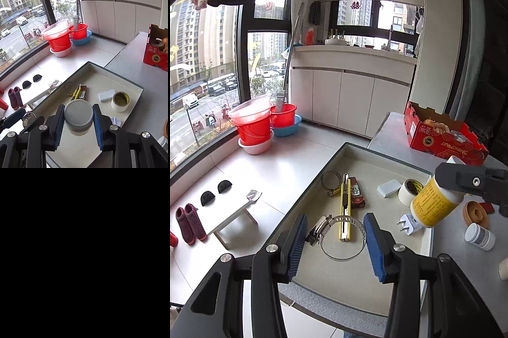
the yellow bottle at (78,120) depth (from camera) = 10.5 cm.
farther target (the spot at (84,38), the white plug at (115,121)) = The spot at (84,38).
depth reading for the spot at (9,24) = 95.8 cm.
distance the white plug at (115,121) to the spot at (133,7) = 118.2 cm.
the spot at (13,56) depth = 121.4 cm.
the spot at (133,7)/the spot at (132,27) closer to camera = The spot at (133,7).
